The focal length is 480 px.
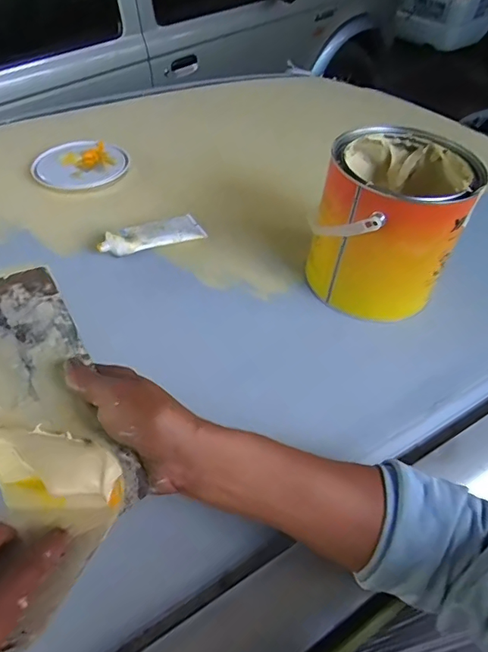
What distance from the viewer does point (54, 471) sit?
12.13 inches

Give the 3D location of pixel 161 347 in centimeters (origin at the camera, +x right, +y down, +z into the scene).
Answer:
(-10.3, 2.7, 60.3)

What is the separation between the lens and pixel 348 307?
598 mm

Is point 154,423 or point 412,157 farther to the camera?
point 412,157

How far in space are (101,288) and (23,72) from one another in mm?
1610

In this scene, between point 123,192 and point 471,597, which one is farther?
point 123,192

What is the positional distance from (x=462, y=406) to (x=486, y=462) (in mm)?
62

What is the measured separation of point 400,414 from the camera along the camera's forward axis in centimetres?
51.1

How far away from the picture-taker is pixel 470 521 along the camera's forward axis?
1.138 feet

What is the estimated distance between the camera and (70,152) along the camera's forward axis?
0.793m

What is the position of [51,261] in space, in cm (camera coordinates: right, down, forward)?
(-24.2, -8.0, 60.7)

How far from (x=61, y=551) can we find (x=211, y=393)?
12.63 inches

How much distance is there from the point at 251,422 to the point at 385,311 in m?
0.212

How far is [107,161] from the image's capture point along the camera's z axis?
2.548 ft

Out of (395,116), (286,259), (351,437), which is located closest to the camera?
(351,437)

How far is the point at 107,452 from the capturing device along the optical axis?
322 mm

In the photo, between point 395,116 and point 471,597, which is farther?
point 395,116

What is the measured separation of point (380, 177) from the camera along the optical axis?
1.976 feet

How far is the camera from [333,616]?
384 millimetres

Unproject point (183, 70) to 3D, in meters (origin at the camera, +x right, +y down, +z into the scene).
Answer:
(-0.276, -1.151, 2.206)

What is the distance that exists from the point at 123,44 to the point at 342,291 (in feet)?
6.421

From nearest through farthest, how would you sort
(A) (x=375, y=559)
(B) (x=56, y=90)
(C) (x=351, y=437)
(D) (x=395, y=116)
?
(A) (x=375, y=559) < (C) (x=351, y=437) < (D) (x=395, y=116) < (B) (x=56, y=90)

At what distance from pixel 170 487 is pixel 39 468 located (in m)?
0.086
